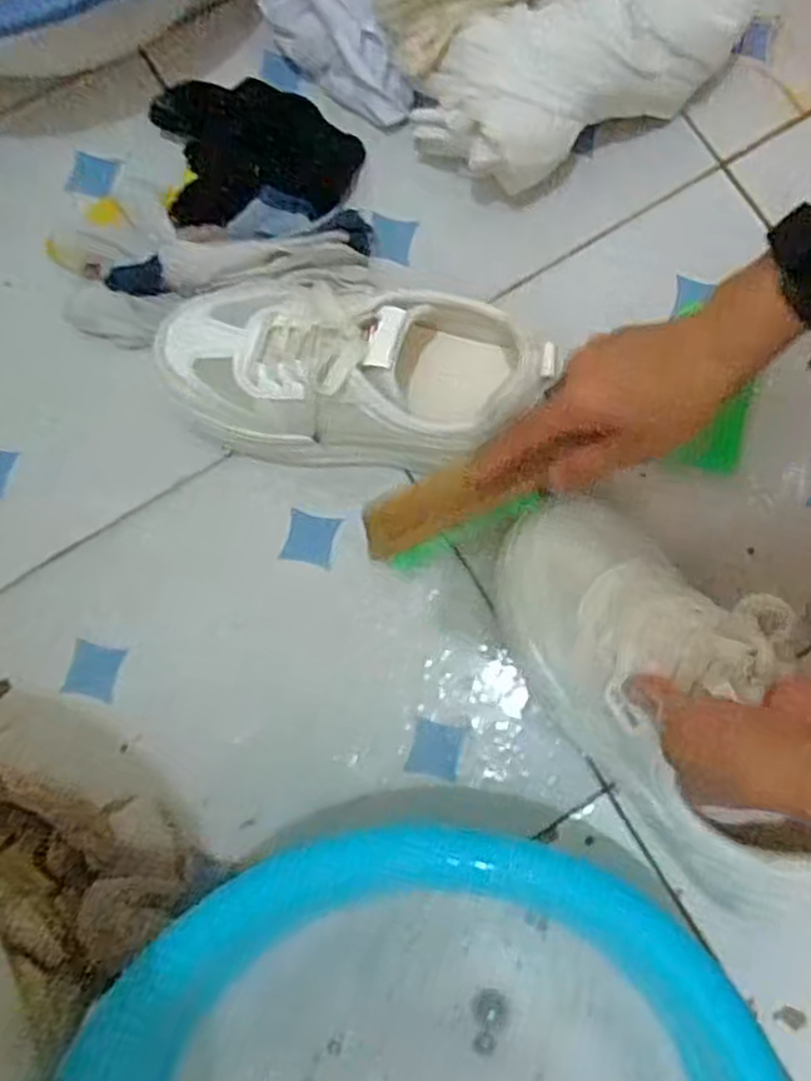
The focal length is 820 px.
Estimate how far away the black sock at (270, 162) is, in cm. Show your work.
Opposite edges: (164, 133), (352, 135)
Real size ≈ 12.4 cm
Apparent size = √((352 − 164)² + (135 − 133)²) = 188 px
Depth = focal length × real size / apparent size = 820 × 12.4 / 188 = 54.1 cm
